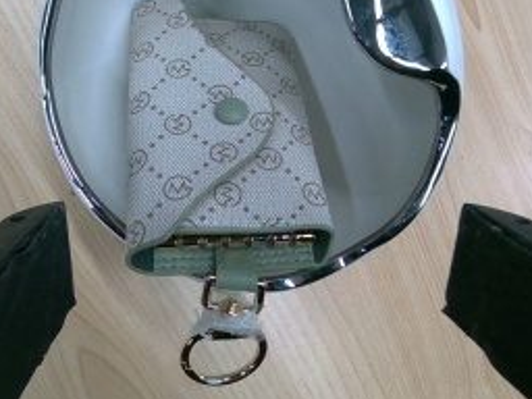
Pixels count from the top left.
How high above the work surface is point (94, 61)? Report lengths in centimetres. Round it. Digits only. 5
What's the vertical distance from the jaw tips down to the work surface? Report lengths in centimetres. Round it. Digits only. 11
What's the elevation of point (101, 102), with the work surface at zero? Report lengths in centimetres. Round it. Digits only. 5
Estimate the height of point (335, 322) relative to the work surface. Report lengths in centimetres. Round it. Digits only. 0
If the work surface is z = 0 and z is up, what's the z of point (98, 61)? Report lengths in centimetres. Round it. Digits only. 5
